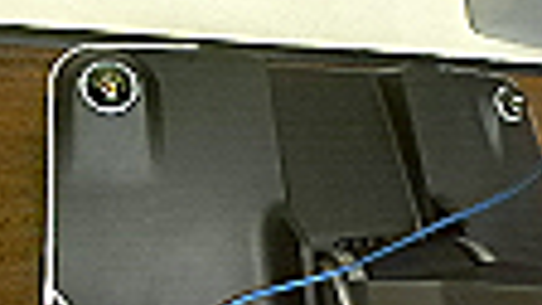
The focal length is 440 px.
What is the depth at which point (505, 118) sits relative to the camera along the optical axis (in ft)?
2.027

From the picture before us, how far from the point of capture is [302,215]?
1.625 feet

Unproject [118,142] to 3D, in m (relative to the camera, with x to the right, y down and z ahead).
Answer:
(-0.148, -0.009, 0.443)

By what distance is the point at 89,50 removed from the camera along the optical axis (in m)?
0.456

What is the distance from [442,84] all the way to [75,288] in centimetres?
51.0

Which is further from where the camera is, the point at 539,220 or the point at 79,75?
the point at 539,220

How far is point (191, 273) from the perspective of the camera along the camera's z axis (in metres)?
0.427

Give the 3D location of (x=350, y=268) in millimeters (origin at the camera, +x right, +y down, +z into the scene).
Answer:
(69, 100, 369)

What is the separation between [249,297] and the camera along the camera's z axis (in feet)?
1.326

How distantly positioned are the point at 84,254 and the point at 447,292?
311 mm

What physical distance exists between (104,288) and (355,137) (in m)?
0.341

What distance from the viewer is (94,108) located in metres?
0.443

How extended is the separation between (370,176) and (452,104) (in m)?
0.167

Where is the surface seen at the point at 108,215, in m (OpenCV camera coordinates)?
(-0.151, 0.059, 0.421)

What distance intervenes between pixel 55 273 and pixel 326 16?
69.4cm

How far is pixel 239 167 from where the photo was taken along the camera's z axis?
1.534 feet

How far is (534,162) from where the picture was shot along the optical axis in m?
0.612

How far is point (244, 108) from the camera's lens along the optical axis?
49.4cm

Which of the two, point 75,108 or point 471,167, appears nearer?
point 75,108

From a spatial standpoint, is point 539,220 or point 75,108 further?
point 539,220

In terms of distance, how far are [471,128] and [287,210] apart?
1.007 feet
